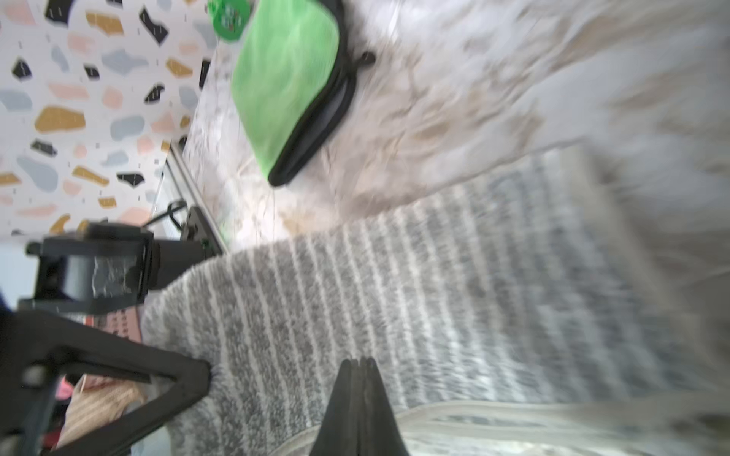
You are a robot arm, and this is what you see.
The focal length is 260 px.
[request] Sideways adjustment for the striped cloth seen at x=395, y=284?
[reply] 2.1 cm right
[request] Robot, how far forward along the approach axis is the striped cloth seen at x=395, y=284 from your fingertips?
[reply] About 6.4 cm
